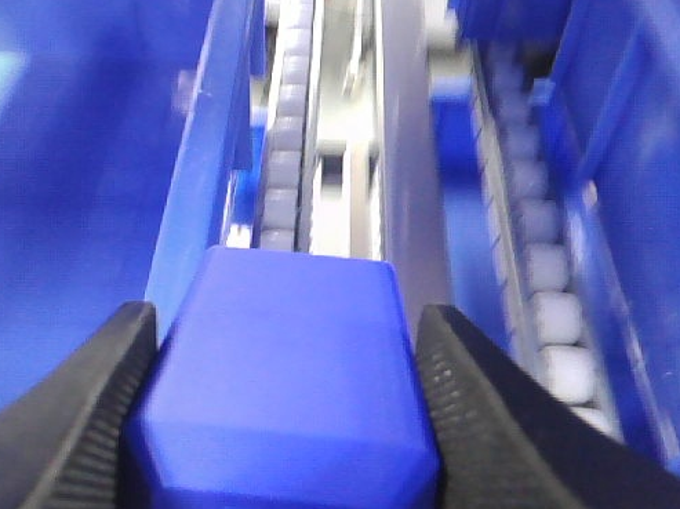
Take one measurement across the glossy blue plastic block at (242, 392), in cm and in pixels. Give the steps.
Physical size ≈ 3.7 cm
Opposite edges: (146, 392), (420, 392)
Apparent size = 420 - 146 = 274 px
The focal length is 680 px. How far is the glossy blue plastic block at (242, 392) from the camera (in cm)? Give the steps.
Depth = focal length * physical size / apparent size = 680 * 3.7 / 274 = 9.2 cm
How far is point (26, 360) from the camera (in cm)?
38.7
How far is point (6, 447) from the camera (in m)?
0.070
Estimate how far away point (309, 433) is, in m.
0.082
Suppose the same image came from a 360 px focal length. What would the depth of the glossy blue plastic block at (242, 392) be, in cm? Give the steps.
Depth = focal length * physical size / apparent size = 360 * 3.7 / 274 = 4.9 cm
